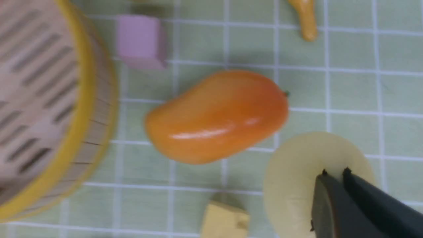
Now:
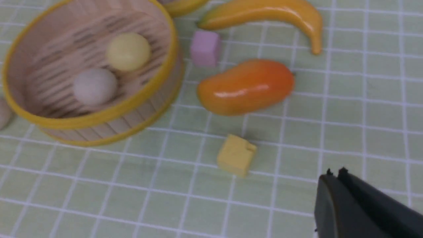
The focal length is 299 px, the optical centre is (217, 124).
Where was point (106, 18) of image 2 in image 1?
out of view
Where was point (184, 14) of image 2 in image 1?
out of view
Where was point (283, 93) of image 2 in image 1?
[277, 128]
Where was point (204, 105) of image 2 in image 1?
[162, 152]
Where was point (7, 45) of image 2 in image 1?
out of view
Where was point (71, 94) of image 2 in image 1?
out of view
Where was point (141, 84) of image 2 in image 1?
[59, 124]
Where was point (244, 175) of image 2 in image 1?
out of view
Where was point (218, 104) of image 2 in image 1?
[184, 157]
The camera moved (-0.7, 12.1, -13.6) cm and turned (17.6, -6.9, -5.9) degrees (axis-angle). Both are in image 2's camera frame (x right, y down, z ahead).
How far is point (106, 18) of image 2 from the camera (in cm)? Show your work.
Match in image 1: out of view, so can't triangulate
Estimated depth ≈ 45.5 cm
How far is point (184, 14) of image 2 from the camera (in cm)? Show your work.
Match in image 1: out of view, so can't triangulate
Estimated depth ≈ 48.7 cm
